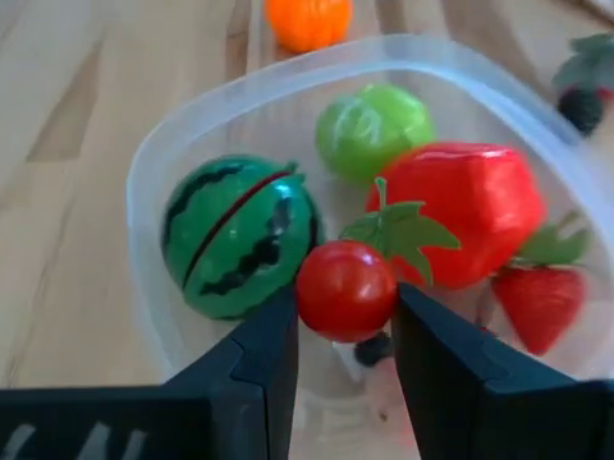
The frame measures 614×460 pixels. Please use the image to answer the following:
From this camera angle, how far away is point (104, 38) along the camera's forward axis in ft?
0.934

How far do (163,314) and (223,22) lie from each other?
20.9 cm

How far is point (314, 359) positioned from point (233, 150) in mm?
120

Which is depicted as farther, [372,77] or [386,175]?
[372,77]

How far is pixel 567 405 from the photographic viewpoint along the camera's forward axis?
0.134ft

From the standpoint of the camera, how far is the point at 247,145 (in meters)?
0.227

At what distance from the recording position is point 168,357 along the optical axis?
17.3 centimetres

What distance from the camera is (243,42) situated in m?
0.272

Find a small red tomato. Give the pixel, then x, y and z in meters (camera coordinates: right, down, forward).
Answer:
(346, 288), at (0.009, 0.013, 0.092)

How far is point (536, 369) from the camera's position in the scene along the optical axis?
2.43 inches

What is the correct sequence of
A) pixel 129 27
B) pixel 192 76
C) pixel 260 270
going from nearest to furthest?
1. pixel 260 270
2. pixel 192 76
3. pixel 129 27

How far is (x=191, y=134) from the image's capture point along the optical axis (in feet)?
0.766

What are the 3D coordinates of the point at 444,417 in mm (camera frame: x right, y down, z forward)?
(23, 32, 70)

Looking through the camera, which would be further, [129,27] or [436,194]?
[129,27]

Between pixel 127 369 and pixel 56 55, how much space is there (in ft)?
0.744

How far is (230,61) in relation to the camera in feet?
0.864

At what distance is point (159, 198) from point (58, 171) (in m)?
0.064

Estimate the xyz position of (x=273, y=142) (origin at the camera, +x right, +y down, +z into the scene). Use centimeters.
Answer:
(-1.8, -4.8, 22.6)
